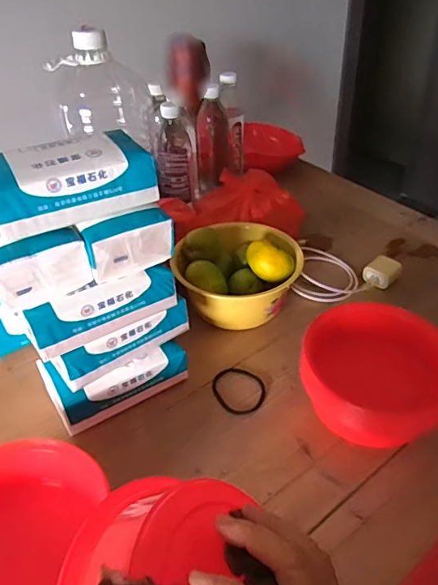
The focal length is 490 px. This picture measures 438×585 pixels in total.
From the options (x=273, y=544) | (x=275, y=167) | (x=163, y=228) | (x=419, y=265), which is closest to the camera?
(x=273, y=544)

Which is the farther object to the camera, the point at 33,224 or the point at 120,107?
the point at 120,107

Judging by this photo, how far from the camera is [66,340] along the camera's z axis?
0.503 metres

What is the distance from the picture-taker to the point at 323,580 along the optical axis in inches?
11.20

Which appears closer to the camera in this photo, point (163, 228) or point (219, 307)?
point (163, 228)

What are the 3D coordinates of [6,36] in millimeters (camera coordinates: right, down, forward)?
(-670, -806, 1546)

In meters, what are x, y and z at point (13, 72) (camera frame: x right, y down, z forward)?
(-0.669, -0.715, 1.597)

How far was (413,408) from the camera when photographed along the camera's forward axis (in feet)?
1.716

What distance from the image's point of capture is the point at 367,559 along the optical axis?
46.7 centimetres

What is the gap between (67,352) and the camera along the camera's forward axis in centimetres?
51.5

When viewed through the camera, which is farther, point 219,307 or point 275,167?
point 275,167

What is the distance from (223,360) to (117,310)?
19.6 centimetres

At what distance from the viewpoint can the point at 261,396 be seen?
1.989 ft

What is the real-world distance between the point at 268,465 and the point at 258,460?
1.2cm

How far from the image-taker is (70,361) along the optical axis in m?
0.520

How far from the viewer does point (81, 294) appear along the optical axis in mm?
497

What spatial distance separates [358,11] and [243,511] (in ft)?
4.931

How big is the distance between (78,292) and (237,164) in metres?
0.573

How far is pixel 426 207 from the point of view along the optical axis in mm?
2526

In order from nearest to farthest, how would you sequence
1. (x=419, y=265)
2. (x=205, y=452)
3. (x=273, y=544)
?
(x=273, y=544) → (x=205, y=452) → (x=419, y=265)

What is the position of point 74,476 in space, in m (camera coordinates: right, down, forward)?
(-0.133, 0.169, 0.447)

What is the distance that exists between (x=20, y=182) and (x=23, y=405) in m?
0.306

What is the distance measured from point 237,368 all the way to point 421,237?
0.462m
